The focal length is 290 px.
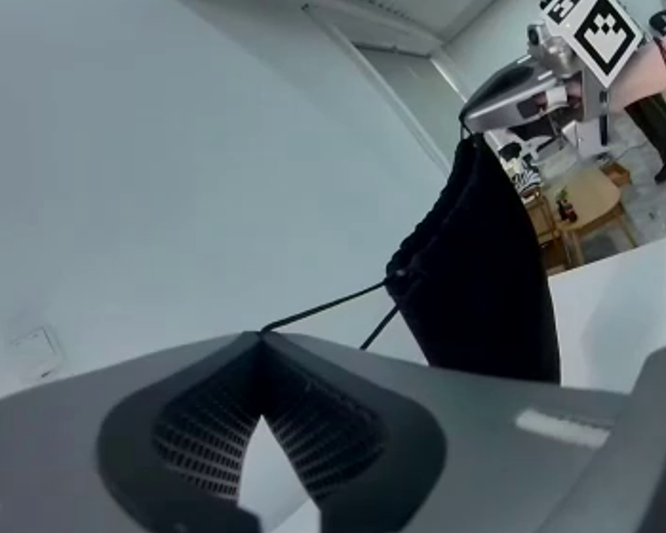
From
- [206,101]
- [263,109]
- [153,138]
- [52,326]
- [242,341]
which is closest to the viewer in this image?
[242,341]

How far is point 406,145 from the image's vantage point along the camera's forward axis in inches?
60.69

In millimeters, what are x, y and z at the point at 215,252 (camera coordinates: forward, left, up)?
(646, 275, 26)

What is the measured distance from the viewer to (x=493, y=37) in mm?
3718

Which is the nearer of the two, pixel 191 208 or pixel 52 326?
pixel 52 326

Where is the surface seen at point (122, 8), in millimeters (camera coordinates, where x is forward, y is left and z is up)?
(564, 728, 916)

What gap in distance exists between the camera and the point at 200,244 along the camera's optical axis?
62.4 cm

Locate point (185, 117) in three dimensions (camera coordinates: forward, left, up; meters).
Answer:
(0.665, 0.416, 0.422)

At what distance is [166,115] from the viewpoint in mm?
624

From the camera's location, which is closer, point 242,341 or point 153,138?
point 242,341

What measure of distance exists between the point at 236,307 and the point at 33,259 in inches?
17.75

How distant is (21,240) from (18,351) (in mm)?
218

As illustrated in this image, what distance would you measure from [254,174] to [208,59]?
50.9 cm

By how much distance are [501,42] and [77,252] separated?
19.341 ft

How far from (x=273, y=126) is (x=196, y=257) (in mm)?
559

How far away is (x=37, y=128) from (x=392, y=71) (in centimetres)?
309.2

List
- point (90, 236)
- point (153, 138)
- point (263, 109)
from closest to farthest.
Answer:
point (90, 236)
point (153, 138)
point (263, 109)

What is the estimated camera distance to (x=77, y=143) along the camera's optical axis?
448 millimetres

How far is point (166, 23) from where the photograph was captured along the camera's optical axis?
68.1cm

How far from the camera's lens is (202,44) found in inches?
30.46

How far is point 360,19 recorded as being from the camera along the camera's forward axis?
202.6 centimetres

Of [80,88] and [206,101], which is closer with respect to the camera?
[80,88]

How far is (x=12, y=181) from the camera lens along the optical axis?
341 millimetres
